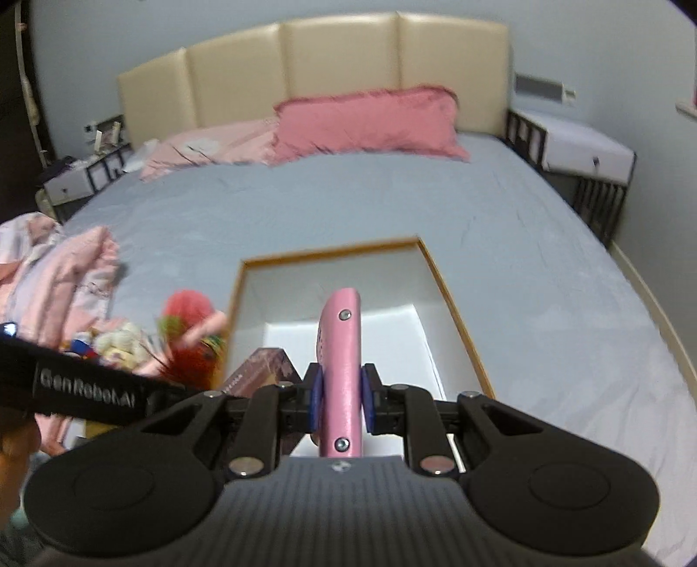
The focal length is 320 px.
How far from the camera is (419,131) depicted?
1026 mm

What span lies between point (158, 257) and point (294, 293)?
0.436 metres

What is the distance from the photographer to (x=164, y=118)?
4.248 feet

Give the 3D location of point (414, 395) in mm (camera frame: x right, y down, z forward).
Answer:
(22, 30, 93)

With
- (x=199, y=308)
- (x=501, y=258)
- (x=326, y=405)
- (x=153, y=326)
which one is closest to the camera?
(x=326, y=405)

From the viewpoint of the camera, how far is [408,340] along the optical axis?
0.410 m

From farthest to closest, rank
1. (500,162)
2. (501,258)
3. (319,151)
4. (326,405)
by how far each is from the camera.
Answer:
(319,151), (500,162), (501,258), (326,405)

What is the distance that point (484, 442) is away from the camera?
2.52 inches

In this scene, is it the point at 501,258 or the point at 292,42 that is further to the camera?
the point at 292,42

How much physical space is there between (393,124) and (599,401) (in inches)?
42.10

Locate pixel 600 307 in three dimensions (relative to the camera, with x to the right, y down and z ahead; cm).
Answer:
(44.4, 2.3, 43.3)

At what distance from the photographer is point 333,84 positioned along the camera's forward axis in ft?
3.861

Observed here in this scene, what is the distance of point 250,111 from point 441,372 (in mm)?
1391

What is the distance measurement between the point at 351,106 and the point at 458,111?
18.37 inches

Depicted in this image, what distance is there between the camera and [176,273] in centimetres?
59.9

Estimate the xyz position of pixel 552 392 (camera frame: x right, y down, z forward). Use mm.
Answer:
(265, 124, 336)

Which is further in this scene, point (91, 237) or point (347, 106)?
point (347, 106)

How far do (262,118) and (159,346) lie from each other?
1212 mm

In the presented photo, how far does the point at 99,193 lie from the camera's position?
1259 mm

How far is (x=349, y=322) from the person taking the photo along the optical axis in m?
0.152

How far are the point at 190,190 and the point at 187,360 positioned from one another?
0.785 m

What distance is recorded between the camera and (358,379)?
0.440ft

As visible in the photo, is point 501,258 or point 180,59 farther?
point 180,59
